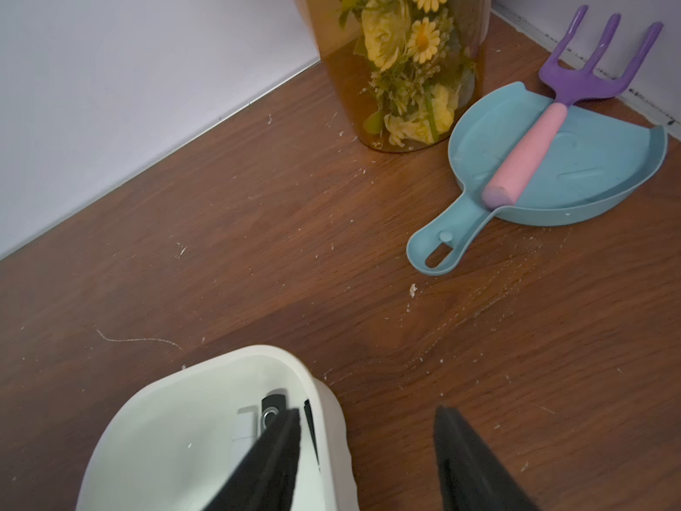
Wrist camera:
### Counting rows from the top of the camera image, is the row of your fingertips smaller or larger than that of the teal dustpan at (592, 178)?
larger

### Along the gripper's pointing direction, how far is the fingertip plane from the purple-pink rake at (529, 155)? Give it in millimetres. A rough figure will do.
181

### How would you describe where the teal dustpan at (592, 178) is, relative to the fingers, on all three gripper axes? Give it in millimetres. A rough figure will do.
183 to the right; 39 up; 170 forward

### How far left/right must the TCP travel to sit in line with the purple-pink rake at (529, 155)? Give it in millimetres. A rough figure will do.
136 to the right

